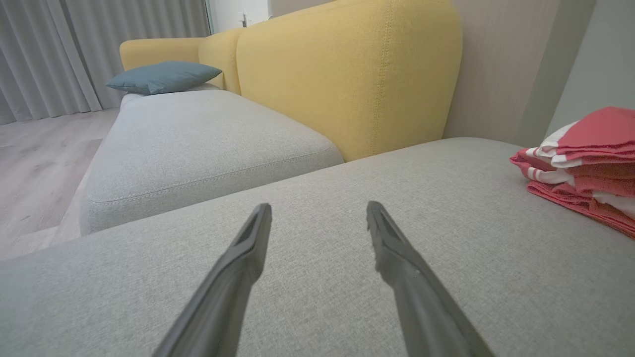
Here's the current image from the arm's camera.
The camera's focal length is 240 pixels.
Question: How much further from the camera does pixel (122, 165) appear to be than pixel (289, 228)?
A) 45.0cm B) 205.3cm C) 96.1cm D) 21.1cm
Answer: D

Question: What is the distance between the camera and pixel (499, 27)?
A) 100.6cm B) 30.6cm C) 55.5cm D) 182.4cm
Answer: C

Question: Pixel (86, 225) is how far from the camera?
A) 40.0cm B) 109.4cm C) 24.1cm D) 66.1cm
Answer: A

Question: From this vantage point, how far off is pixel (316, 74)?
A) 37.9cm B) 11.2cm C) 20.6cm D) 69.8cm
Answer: D

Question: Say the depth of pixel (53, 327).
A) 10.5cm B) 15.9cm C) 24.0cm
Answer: B

